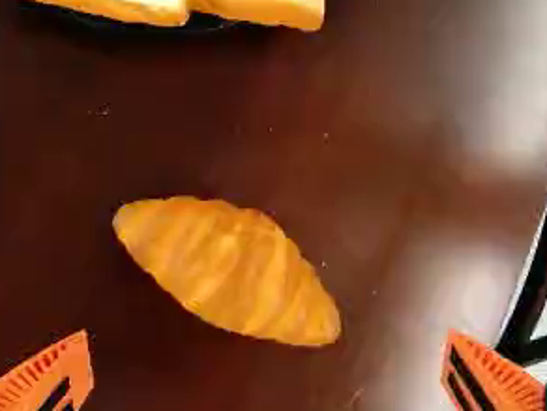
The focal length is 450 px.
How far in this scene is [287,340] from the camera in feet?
0.819

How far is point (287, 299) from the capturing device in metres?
0.240

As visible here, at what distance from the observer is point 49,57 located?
25.8 cm

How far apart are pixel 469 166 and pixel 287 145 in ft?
0.429

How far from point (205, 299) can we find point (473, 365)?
0.131 m

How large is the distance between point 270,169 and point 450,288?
0.480ft

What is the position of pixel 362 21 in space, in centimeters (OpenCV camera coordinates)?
(5.9, -12.0, 30.7)

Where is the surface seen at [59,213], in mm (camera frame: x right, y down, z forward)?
(-121, 5, 250)

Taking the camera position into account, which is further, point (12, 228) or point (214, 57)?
point (214, 57)

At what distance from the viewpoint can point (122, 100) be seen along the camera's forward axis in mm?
265

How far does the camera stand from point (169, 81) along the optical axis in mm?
273

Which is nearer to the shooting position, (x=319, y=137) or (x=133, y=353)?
(x=133, y=353)

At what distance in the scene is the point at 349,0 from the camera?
12.06 inches

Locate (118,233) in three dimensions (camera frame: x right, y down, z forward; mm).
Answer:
(-83, 16, 238)

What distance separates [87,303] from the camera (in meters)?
0.247

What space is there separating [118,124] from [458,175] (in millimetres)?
224

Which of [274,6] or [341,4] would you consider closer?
[274,6]

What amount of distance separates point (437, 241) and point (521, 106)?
120 millimetres

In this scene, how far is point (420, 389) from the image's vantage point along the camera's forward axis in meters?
0.289

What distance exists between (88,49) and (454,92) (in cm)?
23.9

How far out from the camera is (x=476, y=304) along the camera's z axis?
304 millimetres
